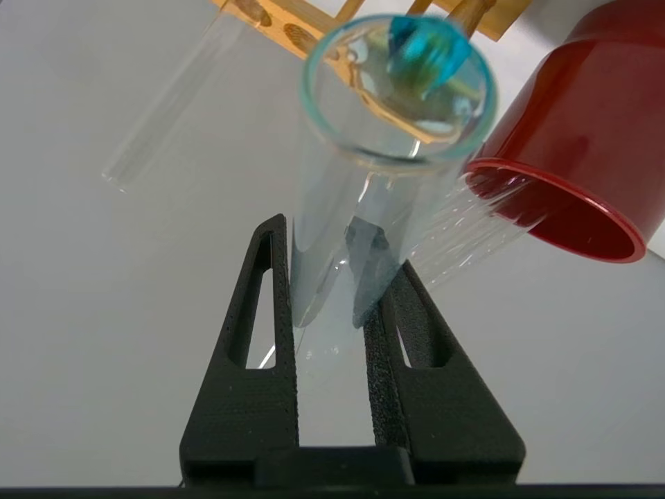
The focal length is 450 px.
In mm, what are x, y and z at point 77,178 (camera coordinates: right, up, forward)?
(-242, 67, 399)

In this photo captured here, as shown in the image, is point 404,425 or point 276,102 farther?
point 276,102

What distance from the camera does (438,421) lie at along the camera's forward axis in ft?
0.241

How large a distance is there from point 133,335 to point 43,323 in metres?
0.090

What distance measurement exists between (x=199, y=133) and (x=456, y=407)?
38.1cm

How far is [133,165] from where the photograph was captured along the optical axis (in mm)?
401

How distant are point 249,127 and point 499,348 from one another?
304mm

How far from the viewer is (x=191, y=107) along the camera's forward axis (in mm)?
401

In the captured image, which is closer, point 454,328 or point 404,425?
point 404,425

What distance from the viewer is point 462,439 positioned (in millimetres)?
71

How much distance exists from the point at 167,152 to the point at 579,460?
18.59 inches

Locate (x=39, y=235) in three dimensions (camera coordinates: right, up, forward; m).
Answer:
(-0.281, 0.014, 0.399)

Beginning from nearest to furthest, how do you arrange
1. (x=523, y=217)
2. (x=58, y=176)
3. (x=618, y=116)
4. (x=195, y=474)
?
(x=195, y=474)
(x=618, y=116)
(x=523, y=217)
(x=58, y=176)

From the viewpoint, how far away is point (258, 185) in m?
0.407

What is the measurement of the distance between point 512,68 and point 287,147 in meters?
0.194

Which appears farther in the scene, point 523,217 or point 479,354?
point 479,354

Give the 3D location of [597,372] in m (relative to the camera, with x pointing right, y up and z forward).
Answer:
(0.237, -0.111, 0.429)

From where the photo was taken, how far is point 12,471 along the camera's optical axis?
40.6cm

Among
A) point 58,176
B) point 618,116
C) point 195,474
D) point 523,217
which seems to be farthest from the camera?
point 58,176

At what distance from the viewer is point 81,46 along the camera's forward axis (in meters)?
0.394

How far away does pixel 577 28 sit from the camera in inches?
8.50

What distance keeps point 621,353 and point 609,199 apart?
1.015ft

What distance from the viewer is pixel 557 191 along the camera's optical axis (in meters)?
0.239
